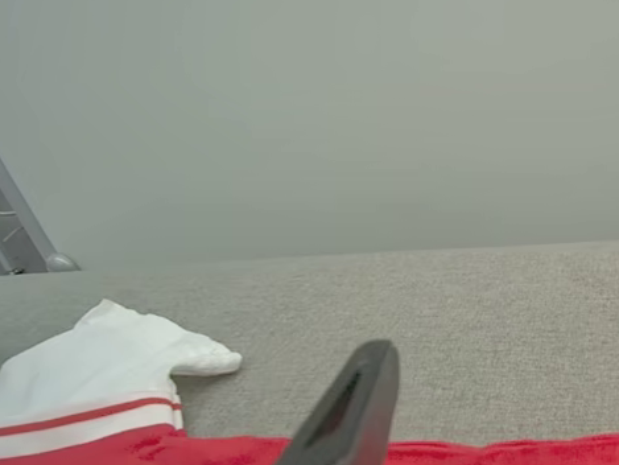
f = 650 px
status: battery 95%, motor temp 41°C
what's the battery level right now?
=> 95%
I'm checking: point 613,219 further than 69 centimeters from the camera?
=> No
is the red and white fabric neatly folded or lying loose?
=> lying loose
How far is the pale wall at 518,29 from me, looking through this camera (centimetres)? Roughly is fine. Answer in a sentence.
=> From where the picture was taken, the pale wall at 518,29 is about 48 centimeters away.
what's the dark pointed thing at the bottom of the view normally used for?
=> gripping things
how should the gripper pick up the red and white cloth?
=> pinch a loose edge gently
